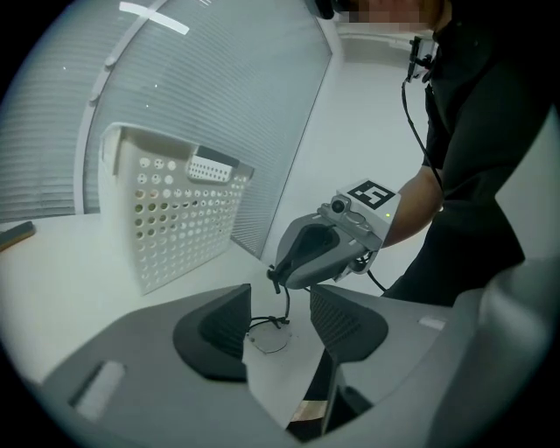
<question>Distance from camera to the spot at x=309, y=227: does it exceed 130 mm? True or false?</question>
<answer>True</answer>
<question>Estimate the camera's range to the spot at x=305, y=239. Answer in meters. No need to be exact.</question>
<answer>About 0.17 m</answer>
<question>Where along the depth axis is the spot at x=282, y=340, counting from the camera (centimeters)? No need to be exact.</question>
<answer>About 15 cm</answer>
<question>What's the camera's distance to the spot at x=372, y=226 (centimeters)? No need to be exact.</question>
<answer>About 15 cm</answer>
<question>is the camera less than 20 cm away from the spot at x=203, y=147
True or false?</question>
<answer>True</answer>
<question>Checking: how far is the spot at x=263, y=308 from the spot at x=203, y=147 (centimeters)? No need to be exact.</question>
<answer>About 25 cm</answer>
